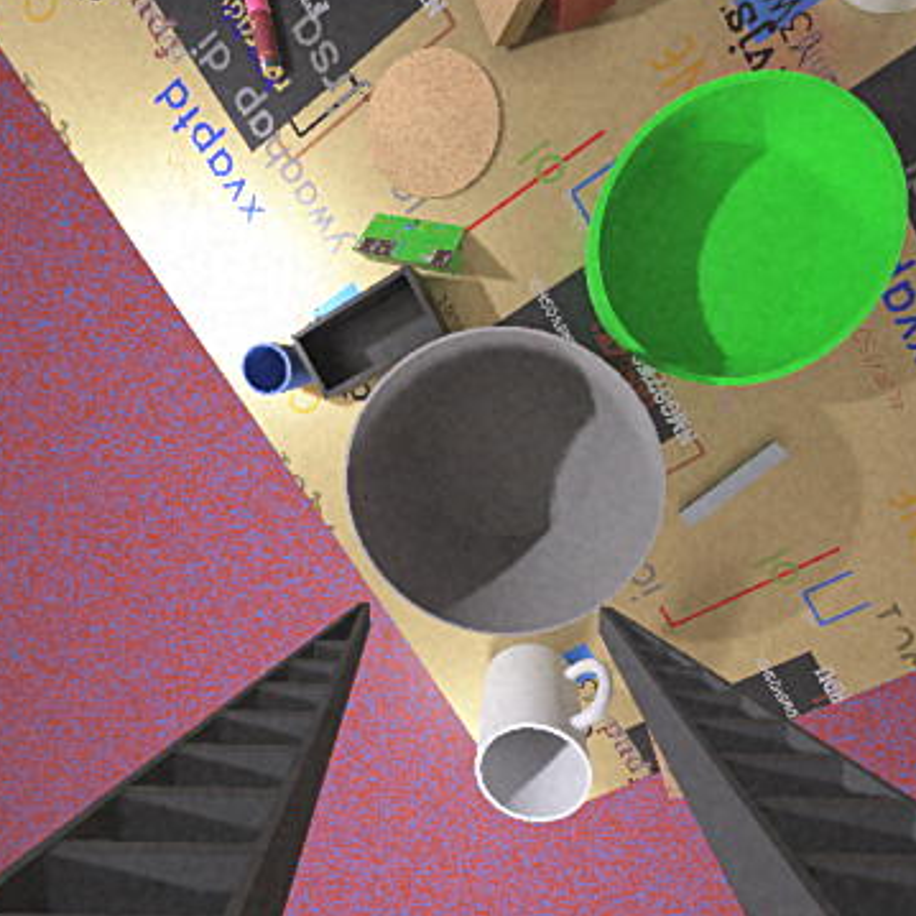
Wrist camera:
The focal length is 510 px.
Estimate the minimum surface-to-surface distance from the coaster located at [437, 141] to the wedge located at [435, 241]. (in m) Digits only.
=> 0.014
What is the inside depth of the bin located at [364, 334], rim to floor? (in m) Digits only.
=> 0.045
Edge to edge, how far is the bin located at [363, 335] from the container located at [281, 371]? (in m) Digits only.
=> 0.008
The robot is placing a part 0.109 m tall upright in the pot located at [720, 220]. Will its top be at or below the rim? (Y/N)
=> N
